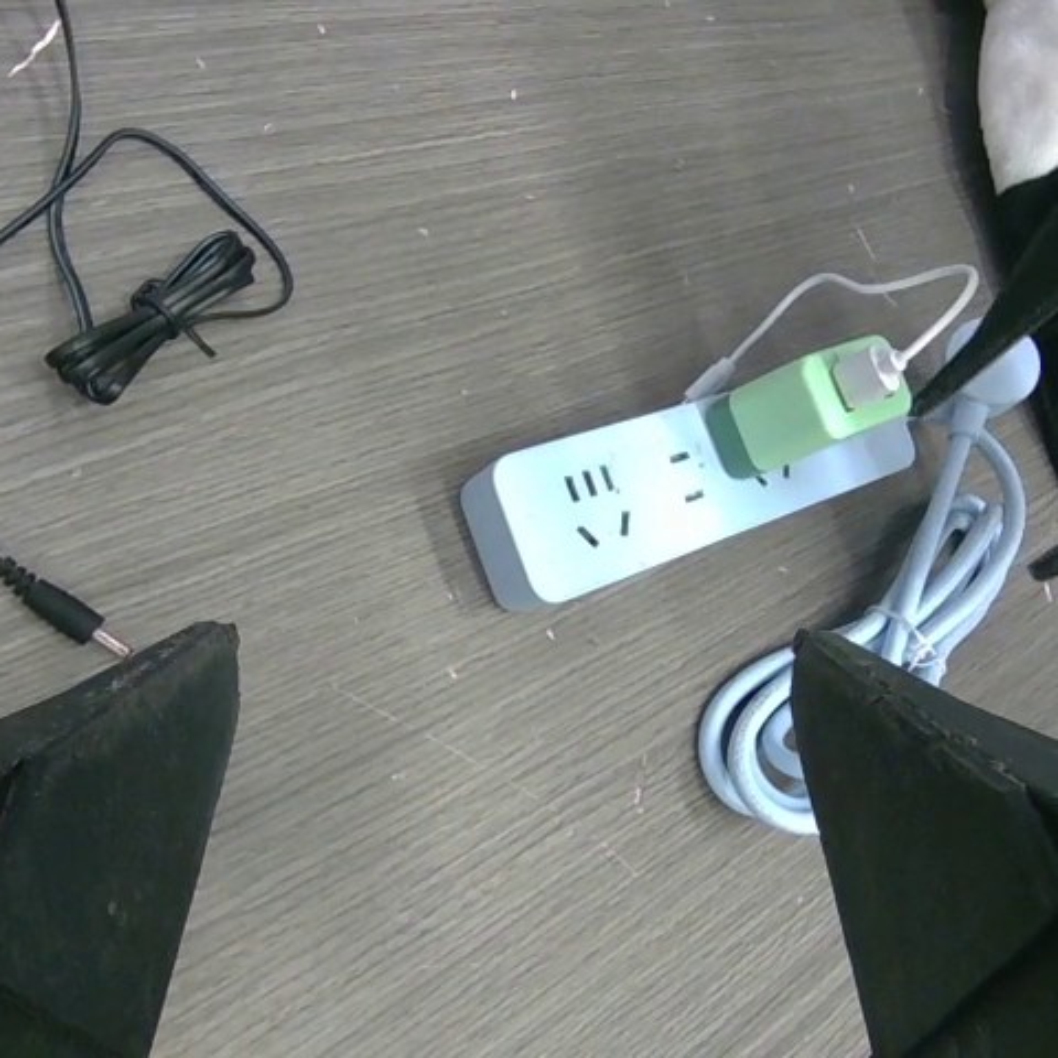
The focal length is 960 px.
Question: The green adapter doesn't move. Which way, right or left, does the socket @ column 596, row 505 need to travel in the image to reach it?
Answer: Right

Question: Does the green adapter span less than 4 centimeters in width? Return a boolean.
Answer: True

